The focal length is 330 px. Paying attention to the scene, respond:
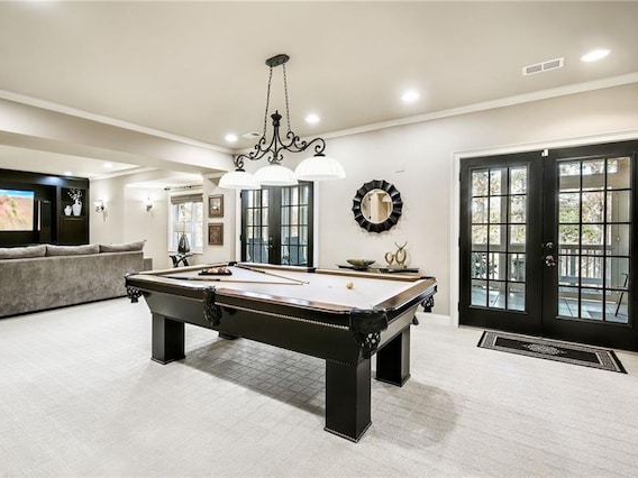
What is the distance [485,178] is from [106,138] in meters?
4.92

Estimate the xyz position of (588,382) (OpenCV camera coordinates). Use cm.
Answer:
(215, 115, 273)

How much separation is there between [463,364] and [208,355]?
2388 mm

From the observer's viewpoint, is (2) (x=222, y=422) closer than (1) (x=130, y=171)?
Yes

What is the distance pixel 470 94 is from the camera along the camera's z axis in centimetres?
370

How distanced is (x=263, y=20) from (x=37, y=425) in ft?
9.94

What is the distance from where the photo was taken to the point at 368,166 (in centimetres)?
475

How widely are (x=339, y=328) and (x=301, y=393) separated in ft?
3.24

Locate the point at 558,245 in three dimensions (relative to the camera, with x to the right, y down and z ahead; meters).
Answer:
(2.59, 0.07, 3.68)

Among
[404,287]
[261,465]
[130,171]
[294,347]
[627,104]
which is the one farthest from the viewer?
[130,171]

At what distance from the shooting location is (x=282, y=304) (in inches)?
75.5

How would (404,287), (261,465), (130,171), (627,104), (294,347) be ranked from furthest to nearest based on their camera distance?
(130,171)
(627,104)
(404,287)
(294,347)
(261,465)

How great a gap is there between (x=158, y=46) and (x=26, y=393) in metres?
2.85

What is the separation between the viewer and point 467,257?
13.6ft

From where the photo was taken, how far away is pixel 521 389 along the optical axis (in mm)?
2593

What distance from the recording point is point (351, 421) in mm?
1938

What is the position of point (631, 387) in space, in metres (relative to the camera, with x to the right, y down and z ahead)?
(2.41, 1.15, 2.64)

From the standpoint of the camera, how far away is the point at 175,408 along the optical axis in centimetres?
222

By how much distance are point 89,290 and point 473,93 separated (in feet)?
19.8

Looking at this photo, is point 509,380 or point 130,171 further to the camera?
point 130,171

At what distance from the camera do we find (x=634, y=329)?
3358mm

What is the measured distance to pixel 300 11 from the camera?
224cm

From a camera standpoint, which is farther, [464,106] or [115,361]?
[464,106]
